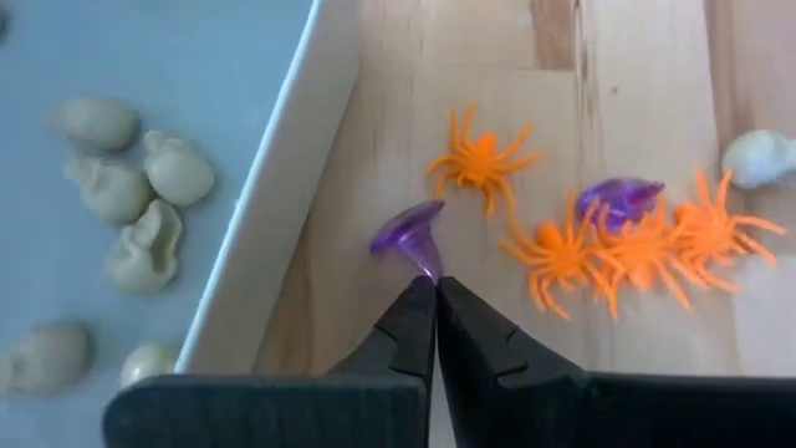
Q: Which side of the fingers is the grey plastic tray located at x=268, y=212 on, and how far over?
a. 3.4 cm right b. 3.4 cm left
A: b.
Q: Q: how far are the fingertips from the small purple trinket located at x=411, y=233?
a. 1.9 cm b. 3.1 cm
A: a.
